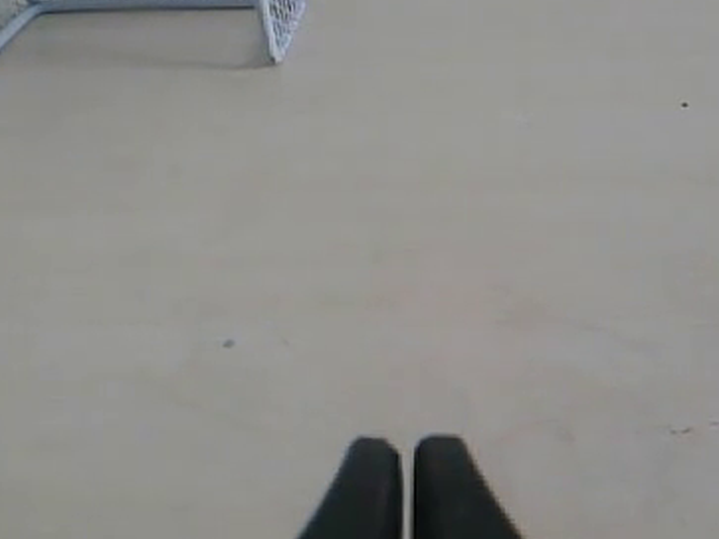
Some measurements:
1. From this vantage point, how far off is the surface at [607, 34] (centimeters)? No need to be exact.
I'd estimate 58 cm.
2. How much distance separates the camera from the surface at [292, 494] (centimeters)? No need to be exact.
It's 33 cm away.
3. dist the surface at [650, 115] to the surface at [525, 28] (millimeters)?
Looks like 128 mm.
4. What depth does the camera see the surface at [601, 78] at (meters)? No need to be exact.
0.54 m, roughly.
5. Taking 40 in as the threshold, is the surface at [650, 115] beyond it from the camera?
No
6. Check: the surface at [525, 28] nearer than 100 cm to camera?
Yes
